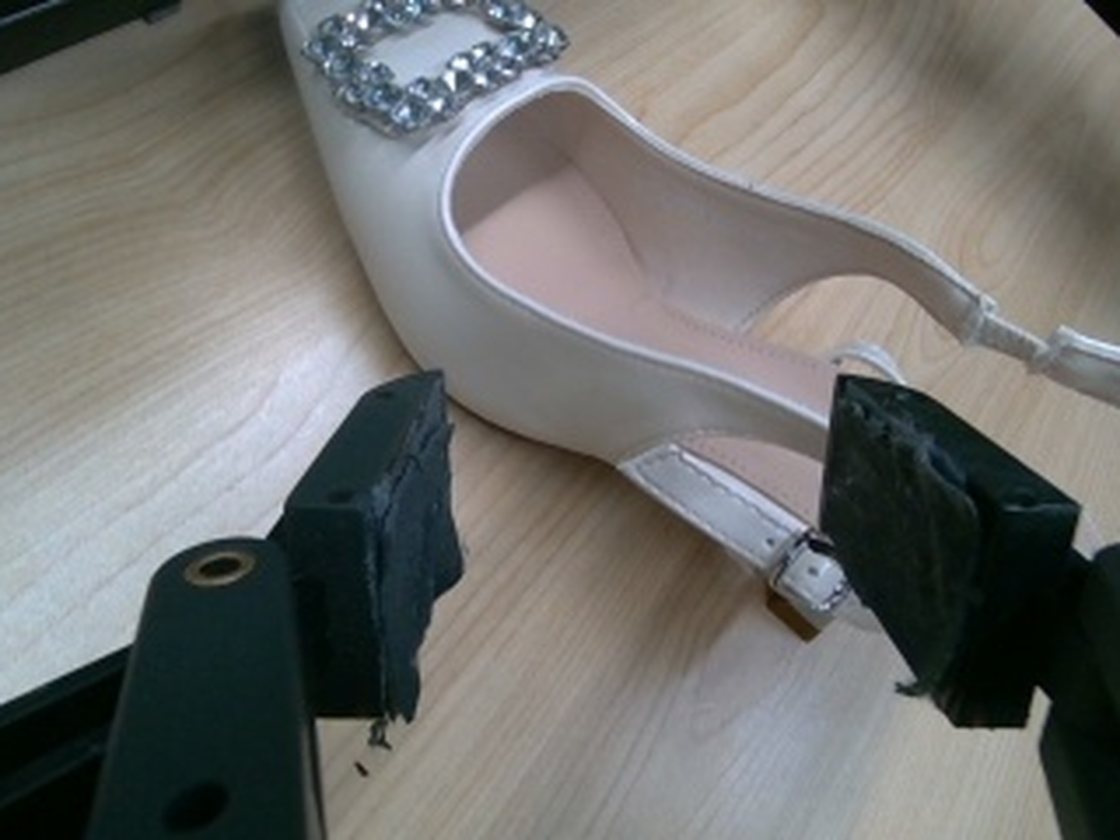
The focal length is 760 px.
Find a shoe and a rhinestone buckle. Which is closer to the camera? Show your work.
Shoe: pixel (582, 260), depth ~ 21.0 cm
Rhinestone buckle: pixel (400, 106), depth ~ 16.4 cm
Compare the depths: 16.4 < 21.0
Closer: rhinestone buckle
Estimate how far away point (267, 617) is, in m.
0.062
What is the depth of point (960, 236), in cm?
30.1
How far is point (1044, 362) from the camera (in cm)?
13.4
